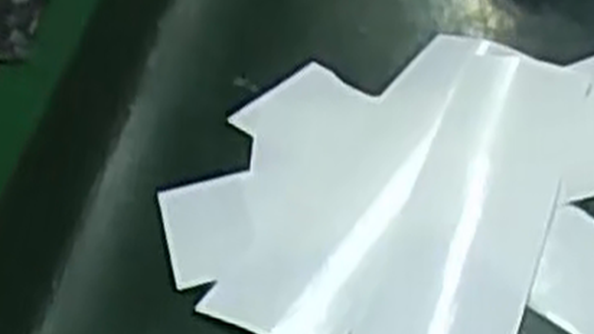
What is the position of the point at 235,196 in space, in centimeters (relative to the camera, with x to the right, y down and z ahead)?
(-2.7, 1.3, 51.1)

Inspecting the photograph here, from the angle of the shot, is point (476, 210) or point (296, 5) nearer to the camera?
point (476, 210)

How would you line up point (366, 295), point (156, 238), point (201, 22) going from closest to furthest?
point (366, 295) → point (156, 238) → point (201, 22)

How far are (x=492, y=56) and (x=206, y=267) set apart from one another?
0.185 m

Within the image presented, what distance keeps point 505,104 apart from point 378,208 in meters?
0.095

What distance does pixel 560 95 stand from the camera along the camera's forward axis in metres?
0.542

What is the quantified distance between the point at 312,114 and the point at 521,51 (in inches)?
4.51

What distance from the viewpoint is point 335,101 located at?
557mm

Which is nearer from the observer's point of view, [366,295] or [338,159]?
[366,295]

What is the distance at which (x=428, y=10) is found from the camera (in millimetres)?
615

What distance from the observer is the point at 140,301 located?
0.471 metres

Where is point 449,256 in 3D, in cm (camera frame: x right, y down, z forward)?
(6.3, 3.7, 46.7)

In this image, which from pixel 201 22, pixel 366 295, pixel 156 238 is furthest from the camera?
pixel 201 22

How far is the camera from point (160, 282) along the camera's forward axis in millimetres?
481

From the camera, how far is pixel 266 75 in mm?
585

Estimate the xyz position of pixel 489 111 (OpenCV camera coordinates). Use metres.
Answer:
(0.089, -0.025, 0.516)

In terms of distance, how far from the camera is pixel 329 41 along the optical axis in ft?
2.015

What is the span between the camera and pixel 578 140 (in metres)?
0.509

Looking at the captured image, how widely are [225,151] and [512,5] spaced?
0.183 metres

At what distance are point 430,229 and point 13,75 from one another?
0.271 meters

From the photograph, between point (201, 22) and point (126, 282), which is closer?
point (126, 282)

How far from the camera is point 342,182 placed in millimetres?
498

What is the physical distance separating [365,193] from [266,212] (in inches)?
1.81
